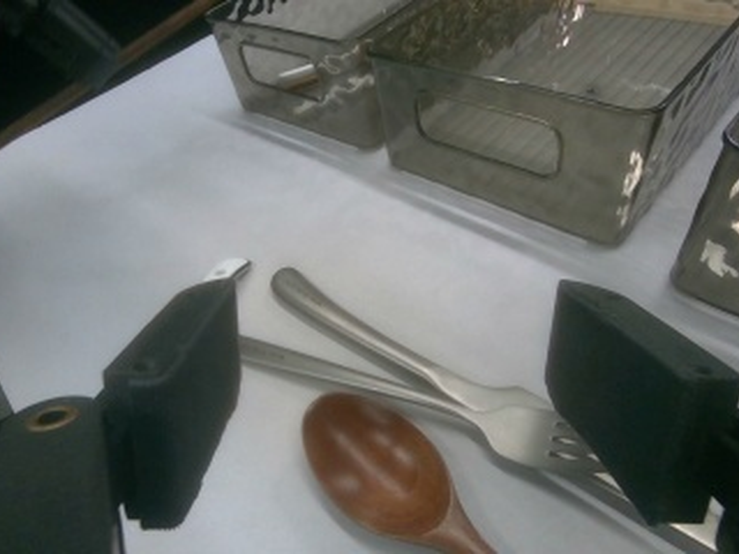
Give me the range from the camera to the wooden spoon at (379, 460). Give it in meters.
~0.179 m.
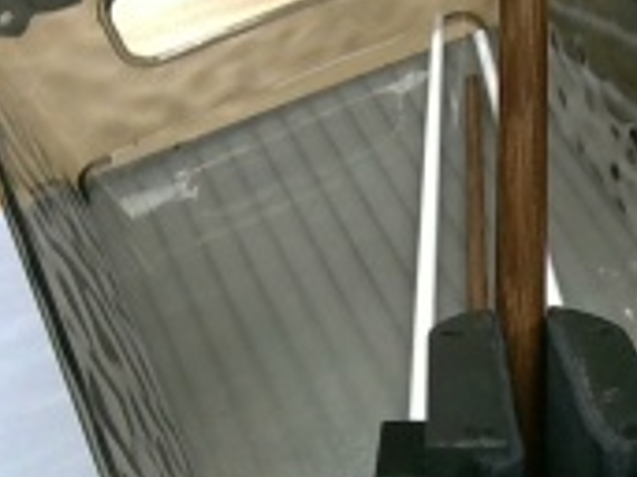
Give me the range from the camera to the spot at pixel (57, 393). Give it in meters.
~0.246 m.
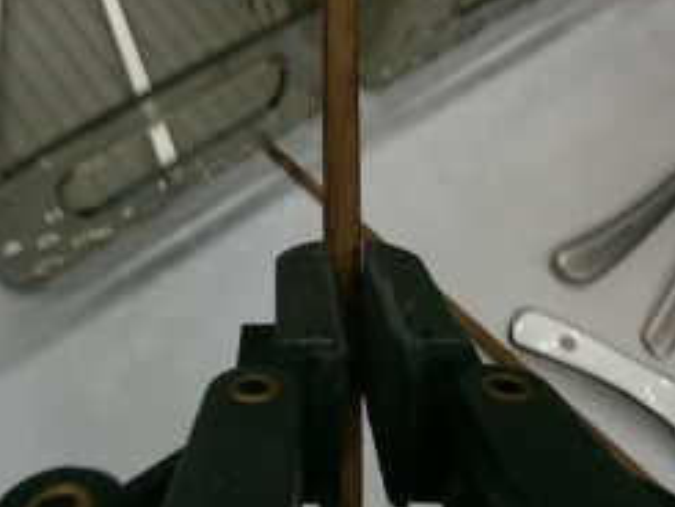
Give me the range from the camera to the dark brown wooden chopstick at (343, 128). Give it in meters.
~0.093 m.
